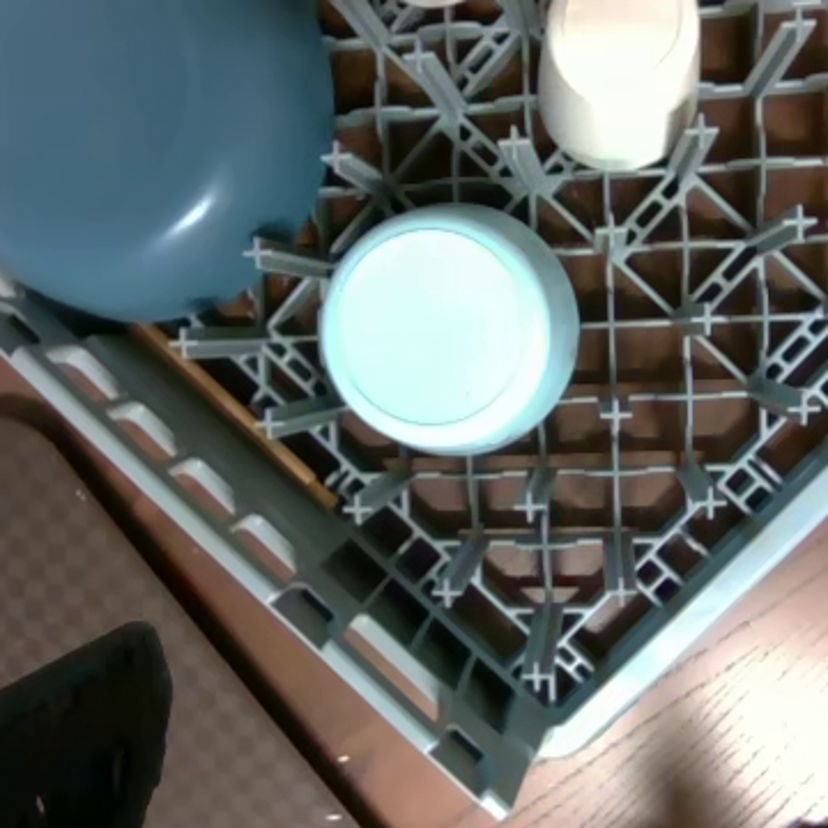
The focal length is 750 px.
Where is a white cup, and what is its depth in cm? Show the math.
Position in the image: (617, 60)
Edge pixels: (539, 85), (695, 85)
Span in the image = 695 - 539 = 156 px
Real span ≈ 6.3 cm
Depth = focal length · real span / span in the image = 750 · 6.3 / 156 = 30.3 cm
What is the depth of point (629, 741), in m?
0.42
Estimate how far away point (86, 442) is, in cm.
43.6
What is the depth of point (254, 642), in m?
0.44
